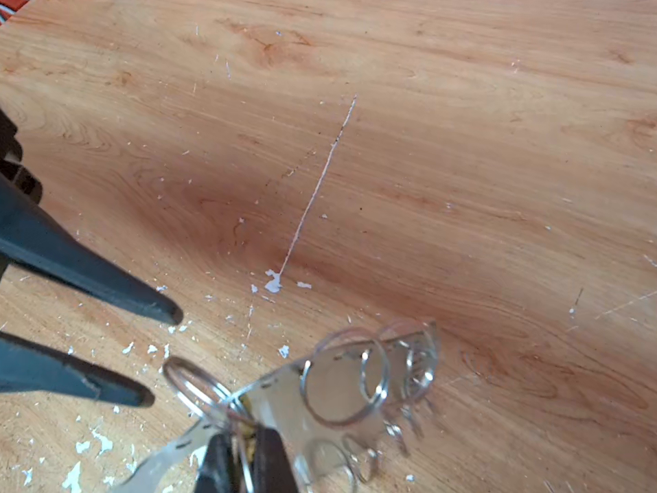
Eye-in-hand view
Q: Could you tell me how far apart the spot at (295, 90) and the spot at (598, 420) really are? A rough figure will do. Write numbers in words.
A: Three hundred three millimetres.
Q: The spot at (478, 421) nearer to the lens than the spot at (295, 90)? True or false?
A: True.
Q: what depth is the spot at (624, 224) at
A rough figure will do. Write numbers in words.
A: Three hundred sixteen millimetres.
